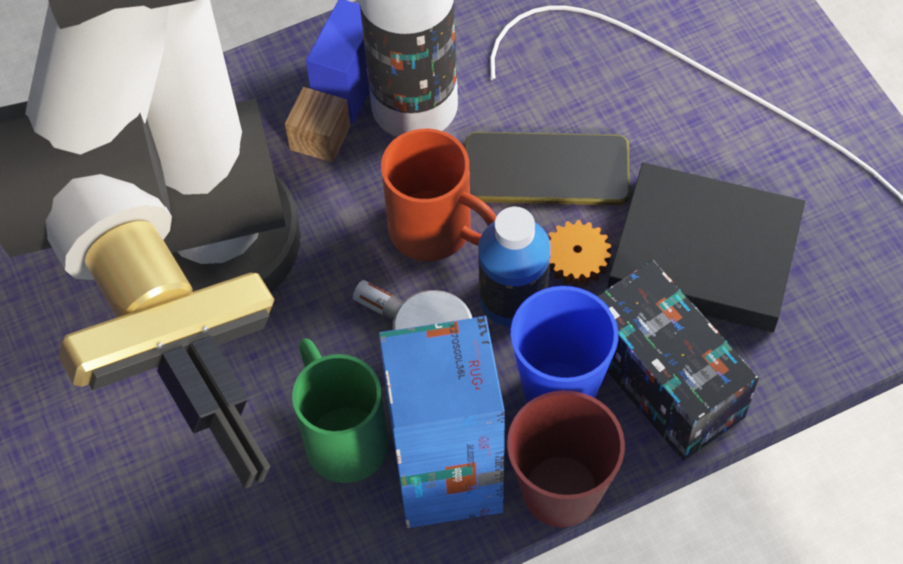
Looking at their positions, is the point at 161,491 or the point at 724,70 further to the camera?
the point at 724,70

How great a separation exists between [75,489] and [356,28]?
0.45m

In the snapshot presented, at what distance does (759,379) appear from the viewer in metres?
1.28

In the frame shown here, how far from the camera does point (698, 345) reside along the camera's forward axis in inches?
47.60

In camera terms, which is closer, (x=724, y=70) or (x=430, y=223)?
(x=430, y=223)

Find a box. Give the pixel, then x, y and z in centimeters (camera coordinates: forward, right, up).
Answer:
(341, 58), at (134.3, -9.3, 18.8)

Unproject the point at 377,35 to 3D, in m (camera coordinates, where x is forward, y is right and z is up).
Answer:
(1.279, -0.059, 0.197)

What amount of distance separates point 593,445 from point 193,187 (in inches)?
14.10

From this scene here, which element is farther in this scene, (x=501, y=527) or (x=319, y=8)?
(x=319, y=8)

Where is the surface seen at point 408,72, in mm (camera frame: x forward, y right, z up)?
(1309, -35, 171)

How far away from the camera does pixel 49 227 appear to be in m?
1.08

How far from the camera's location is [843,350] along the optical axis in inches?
50.71

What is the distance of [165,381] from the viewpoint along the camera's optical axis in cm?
105.6

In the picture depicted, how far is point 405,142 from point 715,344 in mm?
297

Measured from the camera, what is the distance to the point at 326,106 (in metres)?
1.36

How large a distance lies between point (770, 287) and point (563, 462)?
0.728 ft

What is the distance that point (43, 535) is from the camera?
122.8 centimetres

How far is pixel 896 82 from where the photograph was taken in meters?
2.56
